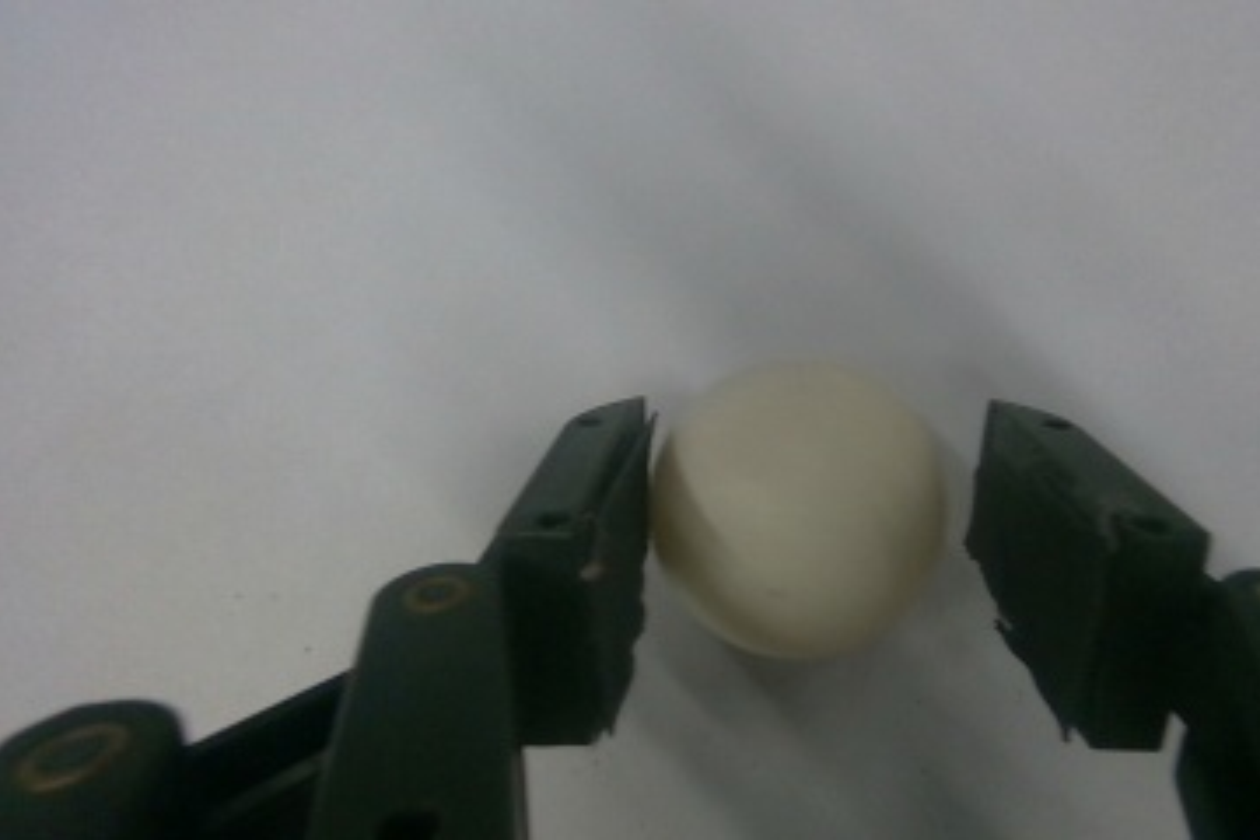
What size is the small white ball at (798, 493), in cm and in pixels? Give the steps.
Physical size ≈ 3.2 cm
Edges: (798, 365), (798, 656)
Size in pixels = 656 - 365 = 291 px
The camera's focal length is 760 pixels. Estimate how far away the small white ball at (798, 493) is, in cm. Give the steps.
Depth = focal length · physical size / size in pixels = 760 · 3.2 / 291 = 8.4 cm
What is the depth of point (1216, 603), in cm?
6.4
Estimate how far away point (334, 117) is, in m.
0.133
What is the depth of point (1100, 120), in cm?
14.3
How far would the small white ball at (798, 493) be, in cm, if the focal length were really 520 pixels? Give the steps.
Depth = focal length · physical size / size in pixels = 520 · 3.2 / 291 = 5.7 cm
